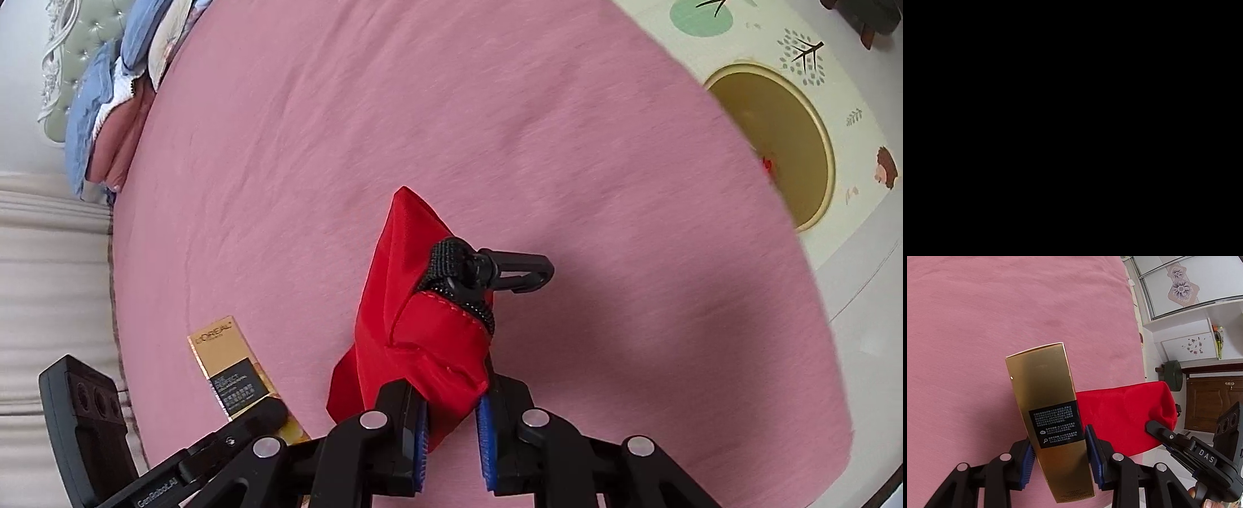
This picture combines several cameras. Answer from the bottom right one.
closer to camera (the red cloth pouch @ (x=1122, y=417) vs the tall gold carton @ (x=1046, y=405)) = tall gold carton
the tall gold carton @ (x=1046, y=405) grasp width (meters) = 0.034
